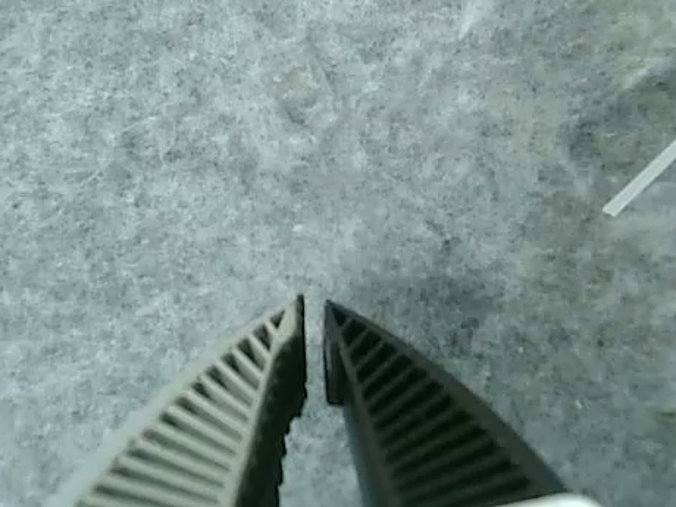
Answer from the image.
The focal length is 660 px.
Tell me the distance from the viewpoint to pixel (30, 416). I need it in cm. 14.9 cm
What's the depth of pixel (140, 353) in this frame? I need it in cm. 14.8 cm
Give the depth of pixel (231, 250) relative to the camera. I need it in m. 0.150 m
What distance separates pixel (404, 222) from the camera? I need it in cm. 14.7 cm
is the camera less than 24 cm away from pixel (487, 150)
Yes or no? yes
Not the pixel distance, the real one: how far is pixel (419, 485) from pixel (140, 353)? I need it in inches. 3.2 in
